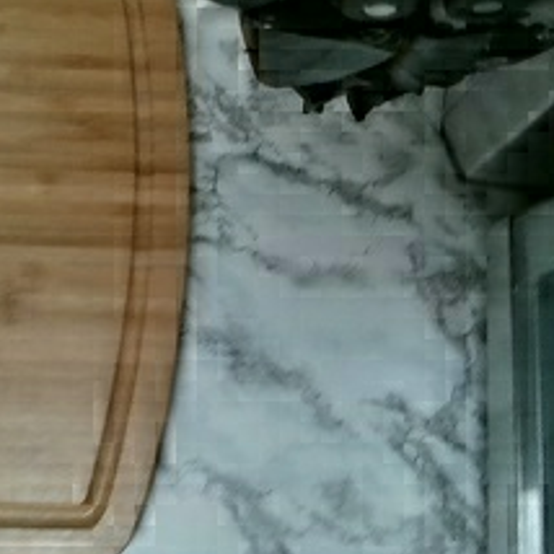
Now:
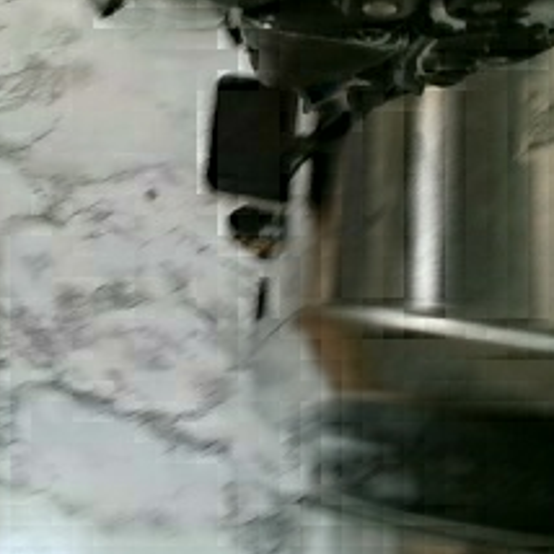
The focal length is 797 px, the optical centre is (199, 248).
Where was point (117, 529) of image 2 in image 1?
[315, 280]
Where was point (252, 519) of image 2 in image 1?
[435, 273]
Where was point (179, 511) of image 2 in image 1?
[370, 266]
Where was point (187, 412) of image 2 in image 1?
[373, 181]
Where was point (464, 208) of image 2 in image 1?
out of view
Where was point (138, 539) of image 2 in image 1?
[334, 289]
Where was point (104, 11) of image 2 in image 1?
out of view
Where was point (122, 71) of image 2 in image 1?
out of view
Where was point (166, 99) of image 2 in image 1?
out of view
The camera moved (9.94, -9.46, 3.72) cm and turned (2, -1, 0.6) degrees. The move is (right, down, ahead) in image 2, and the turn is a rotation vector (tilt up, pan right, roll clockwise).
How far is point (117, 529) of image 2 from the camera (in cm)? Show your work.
Match in image 1: (315, 280)
Lens distortion: small
Without the rotation = (315, 280) rotated by (-2, 1, -0.6) degrees = (330, 307)
Parallax in y = 307 − 529 = -222 px
Pixels from centre = 307 − 248 = 59 px
Depth = (focal length × move down − pixels from centre × move ahead) / parallax = (797 × (-9.46) − 59 × 3.72) / (-222) = (-7539.62 − 219.48) / (-222) = -7759.1 / (-222) = 35.0 cm
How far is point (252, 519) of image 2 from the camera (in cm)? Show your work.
Match in image 1: (435, 273)
Lens distortion: small
Without the rotation = (435, 273) rotated by (-2, 1, -0.6) degrees = (451, 299)
Parallax in y = 299 − 519 = -220 px
Pixels from centre = 299 − 248 = 51 px
Depth = (focal length × move down − pixels from centre × move ahead) / parallax = (797 × (-9.46) − 51 × 3.72) / (-220) = (-7539.62 − 189.72) / (-220) = -7729.34 / (-220) = 35.1 cm
